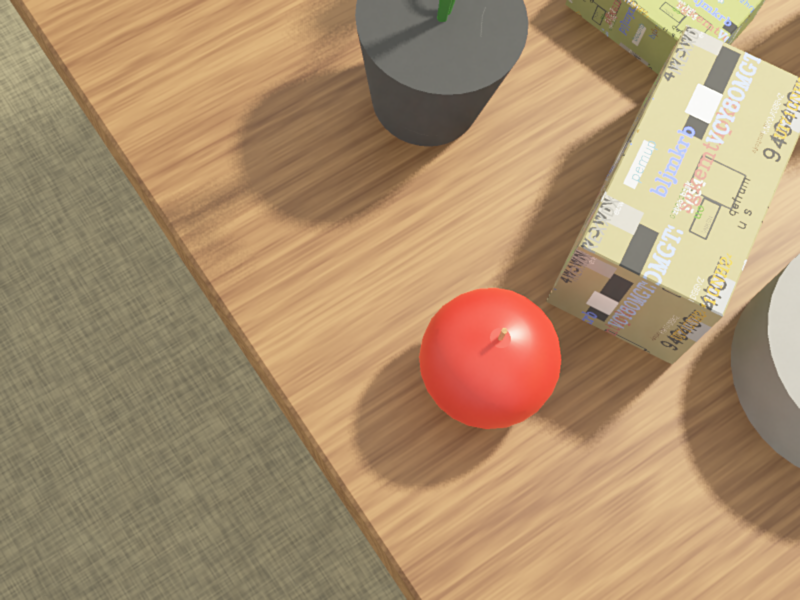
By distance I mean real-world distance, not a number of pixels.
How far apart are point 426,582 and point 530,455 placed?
3.06 inches

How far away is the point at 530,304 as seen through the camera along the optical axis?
1.700 ft

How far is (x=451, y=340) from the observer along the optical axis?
19.84 inches

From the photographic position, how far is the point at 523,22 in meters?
0.54

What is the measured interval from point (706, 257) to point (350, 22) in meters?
0.24

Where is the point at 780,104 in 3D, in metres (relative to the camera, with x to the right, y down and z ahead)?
(0.179, -0.092, 0.538)

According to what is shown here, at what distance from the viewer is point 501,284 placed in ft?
1.88

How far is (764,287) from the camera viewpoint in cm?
56.4

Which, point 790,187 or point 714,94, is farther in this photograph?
point 790,187

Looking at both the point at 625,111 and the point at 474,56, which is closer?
the point at 474,56

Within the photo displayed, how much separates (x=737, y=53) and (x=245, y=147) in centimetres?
24.7

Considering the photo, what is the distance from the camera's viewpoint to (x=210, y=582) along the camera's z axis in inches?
44.83

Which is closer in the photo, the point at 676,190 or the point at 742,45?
the point at 676,190

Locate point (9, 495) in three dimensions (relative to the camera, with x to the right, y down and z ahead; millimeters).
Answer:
(-392, 196, 1151)

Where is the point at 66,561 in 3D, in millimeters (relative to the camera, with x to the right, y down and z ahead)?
(-330, 259, 1134)

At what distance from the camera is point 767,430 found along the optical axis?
1.801 ft

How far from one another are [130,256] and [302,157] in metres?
0.71

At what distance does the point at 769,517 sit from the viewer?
544 millimetres

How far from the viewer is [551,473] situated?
0.54 m

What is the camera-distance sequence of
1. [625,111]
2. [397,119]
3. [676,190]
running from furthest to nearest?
[625,111]
[397,119]
[676,190]

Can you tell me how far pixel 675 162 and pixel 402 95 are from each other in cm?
13.0

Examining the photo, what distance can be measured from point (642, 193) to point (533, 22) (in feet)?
0.52

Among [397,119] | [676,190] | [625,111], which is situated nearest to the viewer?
[676,190]
